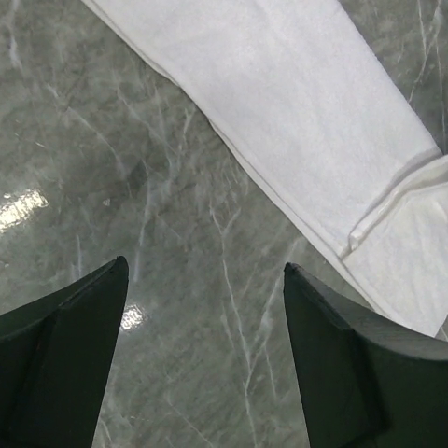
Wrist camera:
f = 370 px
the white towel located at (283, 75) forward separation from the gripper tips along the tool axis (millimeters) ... 238
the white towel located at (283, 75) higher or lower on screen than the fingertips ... higher
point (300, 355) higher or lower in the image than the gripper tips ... lower
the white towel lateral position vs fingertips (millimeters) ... right by 61
